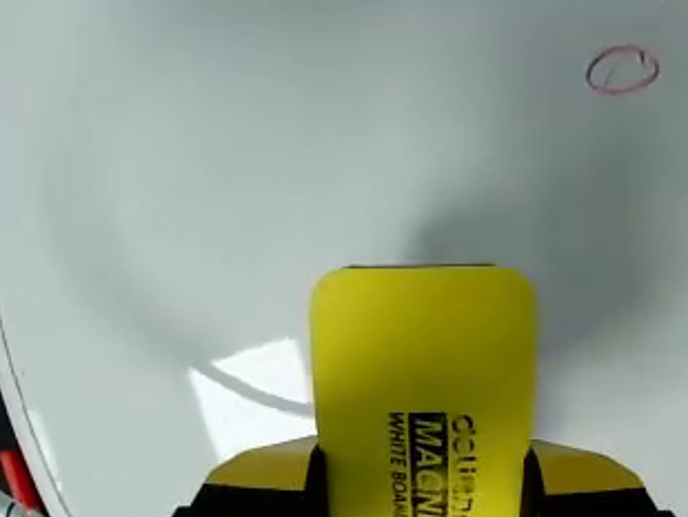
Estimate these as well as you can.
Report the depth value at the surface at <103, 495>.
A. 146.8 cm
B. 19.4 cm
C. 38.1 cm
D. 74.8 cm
B. 19.4 cm
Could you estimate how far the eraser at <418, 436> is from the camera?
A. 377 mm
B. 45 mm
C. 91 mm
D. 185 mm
C. 91 mm
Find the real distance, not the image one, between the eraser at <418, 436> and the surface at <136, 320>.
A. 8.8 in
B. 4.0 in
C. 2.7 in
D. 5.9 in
D. 5.9 in
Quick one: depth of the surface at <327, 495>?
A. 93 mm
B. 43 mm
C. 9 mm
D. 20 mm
A. 93 mm
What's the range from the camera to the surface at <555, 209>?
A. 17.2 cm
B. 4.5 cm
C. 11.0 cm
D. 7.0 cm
A. 17.2 cm
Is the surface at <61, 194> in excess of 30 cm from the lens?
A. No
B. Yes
A. No
